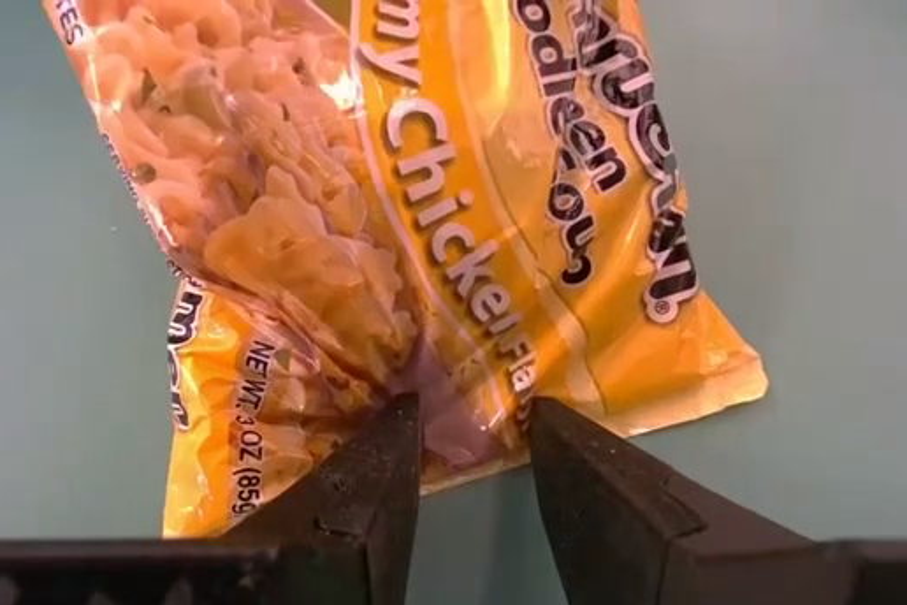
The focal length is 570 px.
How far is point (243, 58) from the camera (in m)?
0.08
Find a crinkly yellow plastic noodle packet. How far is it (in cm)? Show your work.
Location: (396, 159)
Endpoints: (170, 260), (670, 145)
Apparent span = sqrt((670 - 170)^2 + (260 - 145)^2) = 513 px
Physical span ≈ 8.2 cm
Distance = focal length * physical span / apparent span = 570 * 8.2 / 513 = 9.1 cm
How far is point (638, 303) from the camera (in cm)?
9.9
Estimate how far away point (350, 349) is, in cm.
8.9
